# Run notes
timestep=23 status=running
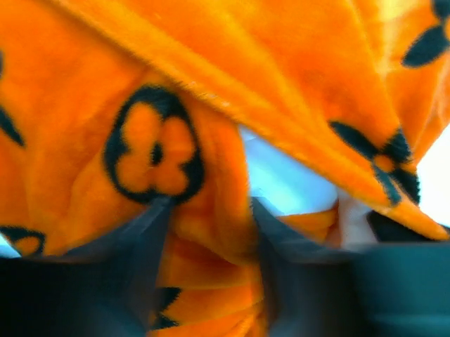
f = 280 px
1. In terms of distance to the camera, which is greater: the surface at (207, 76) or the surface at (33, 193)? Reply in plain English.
From the camera's viewpoint, the farther of the surface at (207, 76) and the surface at (33, 193) is the surface at (33, 193).
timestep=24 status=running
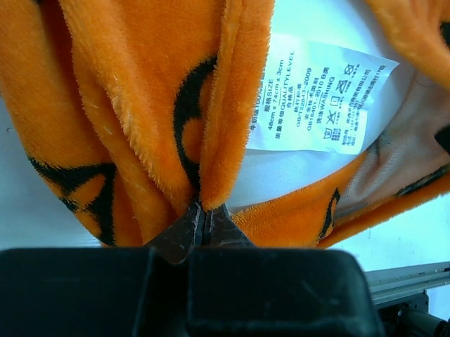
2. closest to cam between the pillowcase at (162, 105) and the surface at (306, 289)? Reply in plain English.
Of the pillowcase at (162, 105) and the surface at (306, 289), the one in front from the camera's view is the surface at (306, 289).
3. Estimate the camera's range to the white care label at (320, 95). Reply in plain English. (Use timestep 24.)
Along the camera's viewing axis, the white care label at (320, 95) is 18.1 cm out.
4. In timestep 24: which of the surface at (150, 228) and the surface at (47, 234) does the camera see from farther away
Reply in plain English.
Ranking the surface at (150, 228) and the surface at (47, 234) by depth, the farther comes out as the surface at (47, 234).
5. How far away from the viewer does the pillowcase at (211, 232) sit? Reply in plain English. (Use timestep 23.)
The depth of the pillowcase at (211, 232) is 12.8 cm.
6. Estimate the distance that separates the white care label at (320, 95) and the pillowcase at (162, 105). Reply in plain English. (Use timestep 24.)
Between the white care label at (320, 95) and the pillowcase at (162, 105), the distance is 10.7 cm.
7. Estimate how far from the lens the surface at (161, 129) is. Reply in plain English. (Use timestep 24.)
Measured from the camera, the surface at (161, 129) is 13.0 cm away.
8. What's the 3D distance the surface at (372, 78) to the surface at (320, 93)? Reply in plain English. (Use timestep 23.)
Straight-line distance, the surface at (372, 78) to the surface at (320, 93): 2.3 cm.
